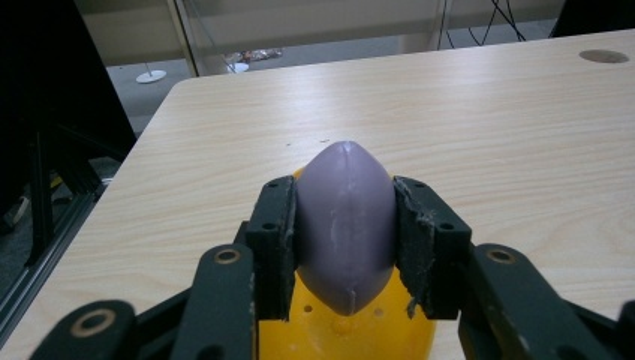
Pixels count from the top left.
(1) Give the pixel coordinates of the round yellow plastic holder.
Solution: x=345, y=333
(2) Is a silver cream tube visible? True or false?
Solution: False.
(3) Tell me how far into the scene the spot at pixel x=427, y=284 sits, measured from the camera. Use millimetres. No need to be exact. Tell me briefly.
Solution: Roughly 75 mm.
